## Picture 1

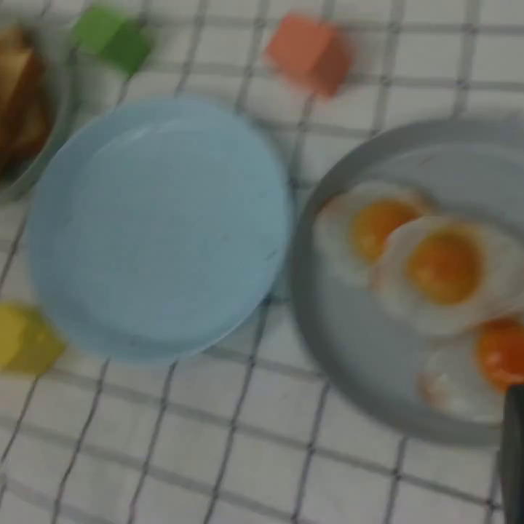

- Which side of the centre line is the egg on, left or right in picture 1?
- right
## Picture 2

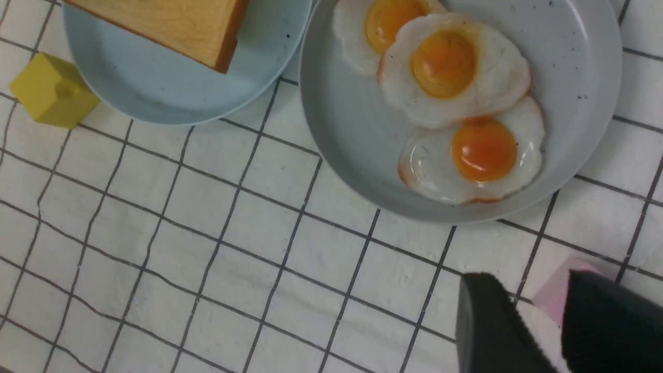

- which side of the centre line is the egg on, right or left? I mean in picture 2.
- right
